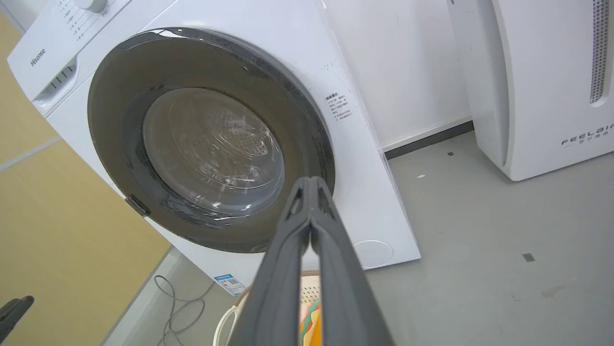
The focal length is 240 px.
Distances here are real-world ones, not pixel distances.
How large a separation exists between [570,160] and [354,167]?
594 millimetres

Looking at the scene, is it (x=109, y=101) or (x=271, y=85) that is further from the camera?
(x=109, y=101)

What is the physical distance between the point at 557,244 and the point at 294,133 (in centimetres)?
60.5

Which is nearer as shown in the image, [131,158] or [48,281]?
[131,158]

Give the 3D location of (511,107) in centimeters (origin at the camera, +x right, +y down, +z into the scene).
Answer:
(46.3, -14.1, 51.5)

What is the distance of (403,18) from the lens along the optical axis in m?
0.740

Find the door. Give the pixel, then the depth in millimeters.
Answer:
(211, 144), 516 millimeters

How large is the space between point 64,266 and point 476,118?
4.904 ft

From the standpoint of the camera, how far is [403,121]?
91.5cm

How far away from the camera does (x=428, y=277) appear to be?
56.3 cm

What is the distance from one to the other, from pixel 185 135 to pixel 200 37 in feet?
0.782

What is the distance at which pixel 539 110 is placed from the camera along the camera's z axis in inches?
19.67

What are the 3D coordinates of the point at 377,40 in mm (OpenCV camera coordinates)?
(240, -434, 782)

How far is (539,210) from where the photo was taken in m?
0.550

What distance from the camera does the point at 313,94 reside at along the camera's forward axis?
1.253 ft

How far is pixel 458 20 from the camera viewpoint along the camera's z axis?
55.4 centimetres

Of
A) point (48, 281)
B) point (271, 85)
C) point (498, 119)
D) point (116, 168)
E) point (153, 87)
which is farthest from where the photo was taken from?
point (48, 281)

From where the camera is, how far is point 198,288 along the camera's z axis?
3.128 feet
